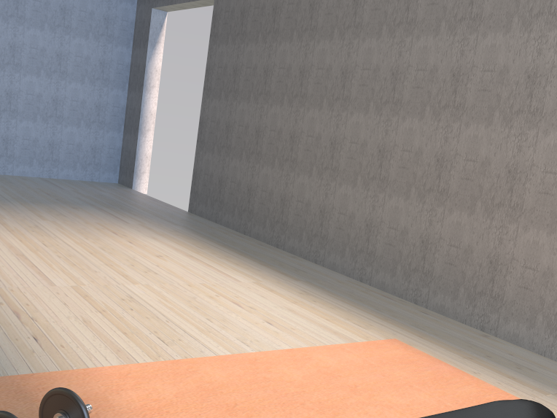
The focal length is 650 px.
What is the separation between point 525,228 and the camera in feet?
11.1

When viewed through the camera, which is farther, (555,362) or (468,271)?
(468,271)

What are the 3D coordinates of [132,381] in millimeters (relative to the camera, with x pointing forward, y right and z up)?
(2224, -510, -600)

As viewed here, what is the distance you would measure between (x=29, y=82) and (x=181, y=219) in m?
2.69

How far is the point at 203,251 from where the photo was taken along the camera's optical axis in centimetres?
462

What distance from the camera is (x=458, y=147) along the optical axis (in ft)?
12.4

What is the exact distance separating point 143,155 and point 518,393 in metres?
5.72

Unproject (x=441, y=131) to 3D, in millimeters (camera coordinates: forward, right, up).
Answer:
(3882, 969, 458)

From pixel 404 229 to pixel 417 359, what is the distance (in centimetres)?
129

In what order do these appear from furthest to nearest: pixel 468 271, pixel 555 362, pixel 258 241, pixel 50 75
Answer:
pixel 50 75 → pixel 258 241 → pixel 468 271 → pixel 555 362

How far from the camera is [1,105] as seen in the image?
23.1 feet

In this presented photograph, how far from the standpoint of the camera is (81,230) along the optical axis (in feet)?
15.5

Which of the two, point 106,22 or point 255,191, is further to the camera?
point 106,22

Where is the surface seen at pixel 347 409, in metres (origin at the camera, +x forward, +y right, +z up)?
(2.26, 0.24, -0.71)

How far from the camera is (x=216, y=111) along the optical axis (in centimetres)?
605

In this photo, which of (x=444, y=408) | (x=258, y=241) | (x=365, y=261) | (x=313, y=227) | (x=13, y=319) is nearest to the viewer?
(x=444, y=408)

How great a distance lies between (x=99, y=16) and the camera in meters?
7.47

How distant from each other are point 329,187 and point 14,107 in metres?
4.18

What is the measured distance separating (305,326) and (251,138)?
8.82ft

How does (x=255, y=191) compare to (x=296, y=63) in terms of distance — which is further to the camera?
(x=255, y=191)

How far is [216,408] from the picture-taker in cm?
211

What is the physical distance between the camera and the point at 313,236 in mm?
4808

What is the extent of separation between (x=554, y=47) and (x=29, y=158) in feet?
19.0
